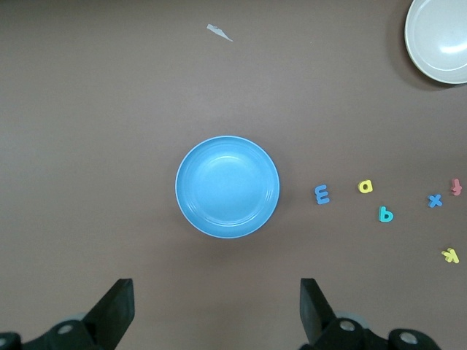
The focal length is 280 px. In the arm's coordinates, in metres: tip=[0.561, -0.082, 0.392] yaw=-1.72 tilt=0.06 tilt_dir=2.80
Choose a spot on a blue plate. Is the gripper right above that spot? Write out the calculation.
Blue plate: pixel (228, 176)
Where the gripper would land: (232, 180)
Error right in the image: about -0.010 m
Error up in the image: about 0.008 m
Image right, in the arm's axes = (cos(yaw), sin(yaw)) = (cos(-1.72), sin(-1.72)) = (-0.149, -0.989)
Image up, in the arm's axes = (-sin(yaw), cos(yaw)) = (0.989, -0.149)
Move = error right * image right + error up * image up = -0.010 * (-0.149, -0.989) + 0.008 * (0.989, -0.149) = (0.009, 0.009) m
New position = tip + move = (0.561, -0.082) + (0.009, 0.009) = (0.570, -0.073) m
Length of the move = sqrt(0.009^2 + 0.009^2) = 0.013 m
Lined up (within 0.02 m)? 0.013 < 0.02, so yes
